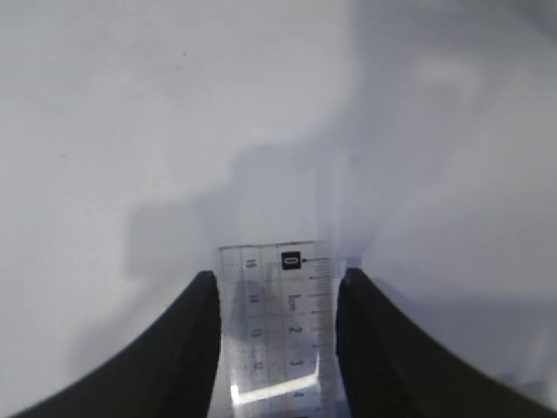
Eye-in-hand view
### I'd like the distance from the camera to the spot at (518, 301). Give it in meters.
Depth: 0.136 metres.

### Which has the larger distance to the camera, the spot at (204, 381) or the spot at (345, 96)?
The farther one is the spot at (345, 96).

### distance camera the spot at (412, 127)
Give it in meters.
0.132 metres.

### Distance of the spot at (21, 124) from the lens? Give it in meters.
Close to 0.133 metres.

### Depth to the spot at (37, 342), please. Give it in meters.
The camera is 0.139 metres from the spot at (37, 342).

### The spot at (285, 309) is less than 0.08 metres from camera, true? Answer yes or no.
No.

